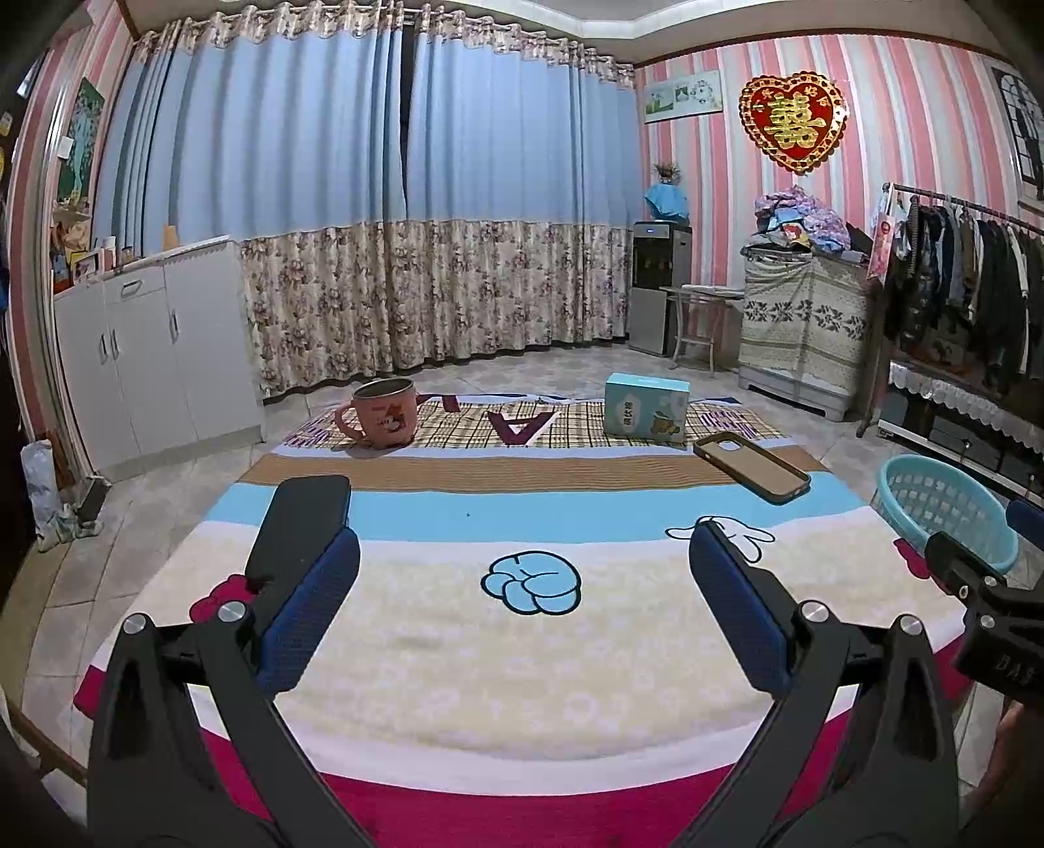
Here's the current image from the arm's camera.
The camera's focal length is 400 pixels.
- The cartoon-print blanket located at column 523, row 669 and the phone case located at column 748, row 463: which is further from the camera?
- The phone case is farther.
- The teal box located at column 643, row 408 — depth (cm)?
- Approximately 49.2 centimetres.
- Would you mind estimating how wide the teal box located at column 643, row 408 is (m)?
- The teal box located at column 643, row 408: about 0.105 metres.
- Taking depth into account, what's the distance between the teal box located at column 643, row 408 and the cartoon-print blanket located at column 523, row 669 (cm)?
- I'd say 36.3 centimetres.
